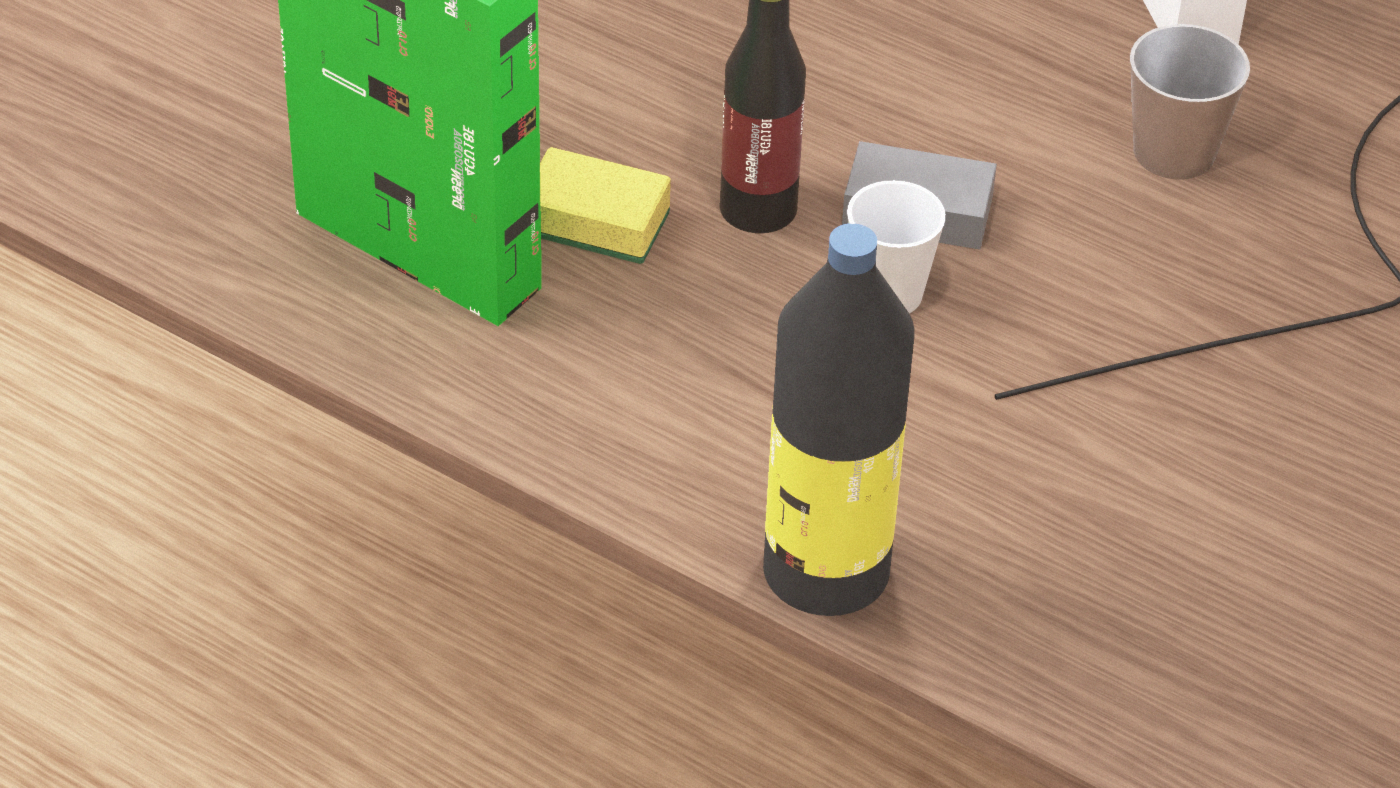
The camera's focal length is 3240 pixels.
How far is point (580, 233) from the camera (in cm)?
244.9
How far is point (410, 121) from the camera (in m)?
2.32
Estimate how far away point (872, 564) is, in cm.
219.2
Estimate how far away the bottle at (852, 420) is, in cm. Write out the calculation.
True size: about 8.6 cm
Endpoints: (772, 414), (904, 425)
Size in the image = sqrt((904 - 772)^2 + (425 - 414)^2) = 132 px
Depth = focal length * true size / size in the image = 3240 * 8.6 / 132 = 211.1 cm
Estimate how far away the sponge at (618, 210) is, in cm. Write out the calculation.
True size: about 9.6 cm
Endpoints: (540, 191), (663, 222)
Size in the image = sqrt((663 - 540)^2 + (222 - 191)^2) = 127 px
Depth = focal length * true size / size in the image = 3240 * 9.6 / 127 = 244.9 cm
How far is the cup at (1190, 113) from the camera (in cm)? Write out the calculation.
True size: about 11.8 cm
Endpoints: (1190, 25), (1190, 177)
Size in the image = 177 - 25 = 152 px
Depth = focal length * true size / size in the image = 3240 * 11.8 / 152 = 251.5 cm
